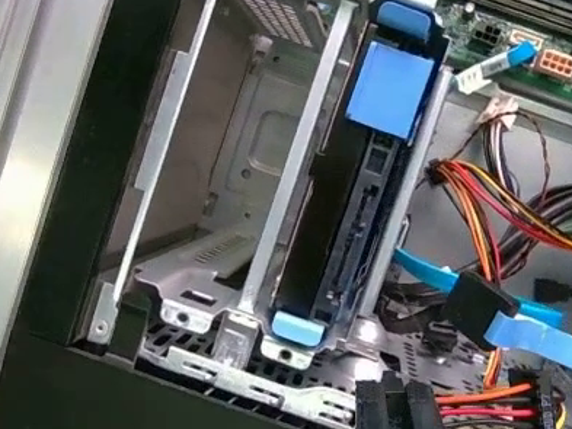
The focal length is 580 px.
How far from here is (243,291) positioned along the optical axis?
0.197m

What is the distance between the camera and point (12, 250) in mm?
379

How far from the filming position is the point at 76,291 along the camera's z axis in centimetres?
18.6

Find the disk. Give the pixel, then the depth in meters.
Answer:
(384,92), 0.180 meters

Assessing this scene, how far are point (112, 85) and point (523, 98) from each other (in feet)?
0.768

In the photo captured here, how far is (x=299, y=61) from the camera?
0.337m

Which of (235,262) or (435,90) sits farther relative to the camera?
(235,262)

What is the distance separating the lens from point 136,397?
0.186 meters

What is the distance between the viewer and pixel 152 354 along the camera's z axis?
0.623ft

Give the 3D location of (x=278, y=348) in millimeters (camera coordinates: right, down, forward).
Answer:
(-2, 44, 192)

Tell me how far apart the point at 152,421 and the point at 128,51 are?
0.370ft

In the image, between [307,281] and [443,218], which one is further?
[443,218]

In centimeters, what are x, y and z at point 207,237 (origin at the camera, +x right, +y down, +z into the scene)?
(-3.9, 1.2, 30.3)

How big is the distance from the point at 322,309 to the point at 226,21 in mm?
148

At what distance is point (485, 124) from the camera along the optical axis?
306 mm

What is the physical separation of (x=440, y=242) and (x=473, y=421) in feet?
0.580

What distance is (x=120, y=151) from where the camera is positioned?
17.9cm

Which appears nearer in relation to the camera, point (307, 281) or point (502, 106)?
point (307, 281)
